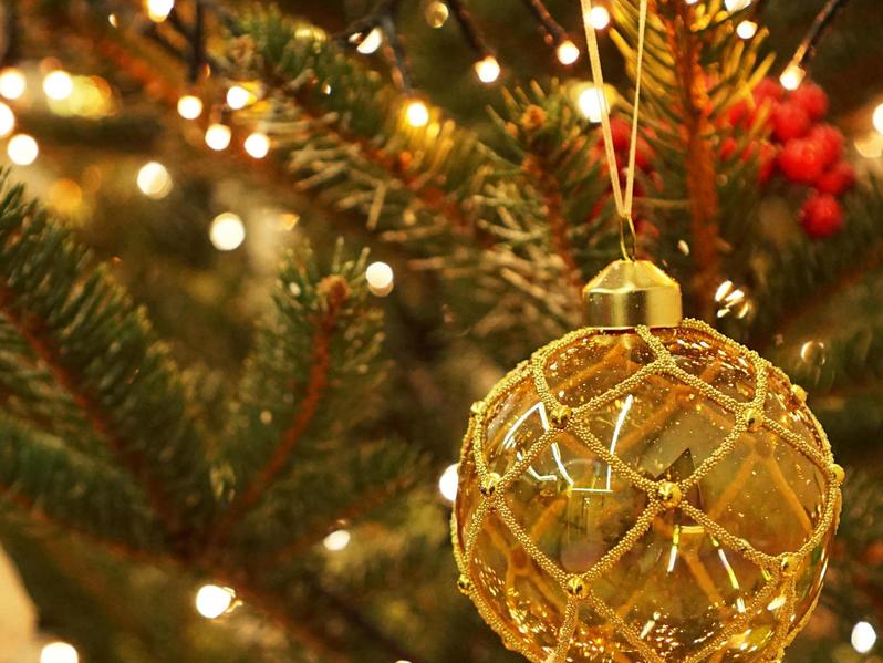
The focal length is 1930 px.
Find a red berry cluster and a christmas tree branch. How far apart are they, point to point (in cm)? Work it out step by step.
Red berry cluster: at (797, 148), depth ≈ 47.4 cm
Christmas tree branch: at (21, 286), depth ≈ 44.0 cm
Gap in the image plane ≈ 18.8 cm
Depth gap = 47.4 − 44.0 = 3.4 cm
Straight-line distance = √(gap in the image plane² + depth gap²) = √(18.8² + 3.4²) = 19.1 cm
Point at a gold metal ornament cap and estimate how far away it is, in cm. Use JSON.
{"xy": [633, 297], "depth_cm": 39.5}
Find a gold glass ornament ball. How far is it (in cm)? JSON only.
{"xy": [644, 509], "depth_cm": 38.6}
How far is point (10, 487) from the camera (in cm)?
46.6
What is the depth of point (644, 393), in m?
0.392
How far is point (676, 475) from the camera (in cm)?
38.8
